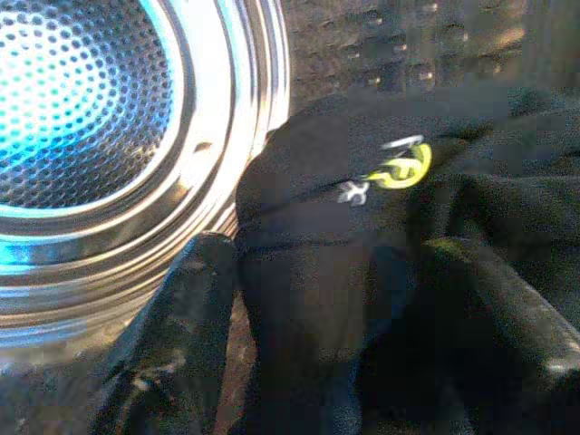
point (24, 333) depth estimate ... 38 centimetres
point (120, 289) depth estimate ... 44 centimetres
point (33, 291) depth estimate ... 40 centimetres
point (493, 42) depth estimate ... 31 centimetres
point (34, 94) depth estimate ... 41 centimetres
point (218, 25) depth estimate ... 47 centimetres
